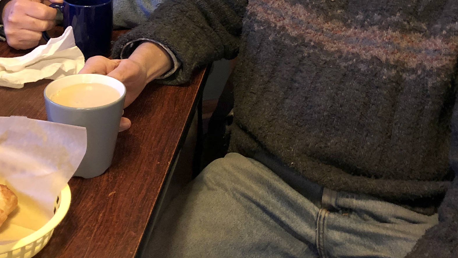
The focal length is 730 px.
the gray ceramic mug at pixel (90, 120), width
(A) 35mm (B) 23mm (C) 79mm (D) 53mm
C
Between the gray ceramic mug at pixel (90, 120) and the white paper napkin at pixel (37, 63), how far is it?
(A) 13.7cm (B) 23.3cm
B
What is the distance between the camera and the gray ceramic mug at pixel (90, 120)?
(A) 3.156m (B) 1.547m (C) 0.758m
C
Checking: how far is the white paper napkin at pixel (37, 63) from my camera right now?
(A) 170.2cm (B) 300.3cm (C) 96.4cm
C
